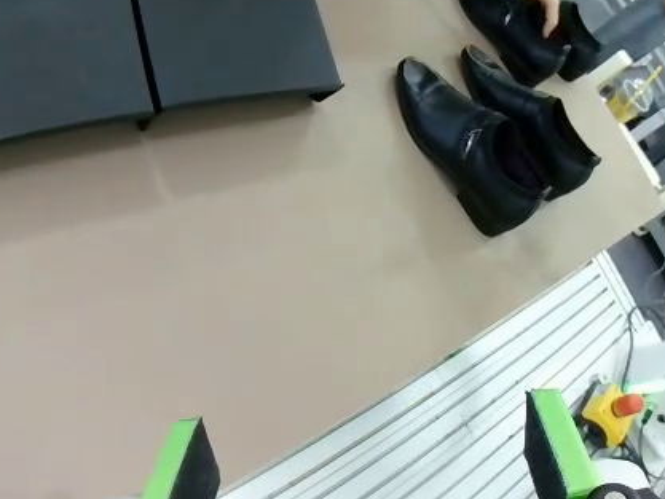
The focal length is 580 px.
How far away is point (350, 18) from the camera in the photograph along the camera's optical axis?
781 millimetres

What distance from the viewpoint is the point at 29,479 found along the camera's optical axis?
0.391m

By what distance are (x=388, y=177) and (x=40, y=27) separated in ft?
1.390

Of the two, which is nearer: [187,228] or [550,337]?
[187,228]

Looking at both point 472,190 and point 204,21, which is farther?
point 472,190

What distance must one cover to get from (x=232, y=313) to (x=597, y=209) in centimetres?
64.6

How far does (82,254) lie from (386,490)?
0.452m

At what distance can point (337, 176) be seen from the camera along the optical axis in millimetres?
656

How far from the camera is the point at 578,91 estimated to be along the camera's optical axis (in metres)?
1.018

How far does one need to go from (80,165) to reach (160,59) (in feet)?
0.413

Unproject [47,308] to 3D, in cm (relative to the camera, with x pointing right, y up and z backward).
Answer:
(-24.4, -5.0, -45.3)

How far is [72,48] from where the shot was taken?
0.470 metres

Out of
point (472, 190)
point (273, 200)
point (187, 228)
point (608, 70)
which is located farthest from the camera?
point (608, 70)

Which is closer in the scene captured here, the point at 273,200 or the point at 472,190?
the point at 273,200

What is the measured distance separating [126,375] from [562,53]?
822 mm

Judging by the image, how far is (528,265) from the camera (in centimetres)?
74.5

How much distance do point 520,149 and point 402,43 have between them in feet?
0.800

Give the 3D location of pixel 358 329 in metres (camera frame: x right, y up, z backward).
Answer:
(0.026, -0.081, -0.586)

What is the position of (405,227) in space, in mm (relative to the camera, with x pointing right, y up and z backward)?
(85, 26, -671)

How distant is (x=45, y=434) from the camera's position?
412mm

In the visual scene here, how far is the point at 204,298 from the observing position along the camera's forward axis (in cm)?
52.5

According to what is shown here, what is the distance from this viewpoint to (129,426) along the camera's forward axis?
0.447 metres

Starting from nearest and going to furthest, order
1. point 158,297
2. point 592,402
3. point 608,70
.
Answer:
1. point 158,297
2. point 592,402
3. point 608,70
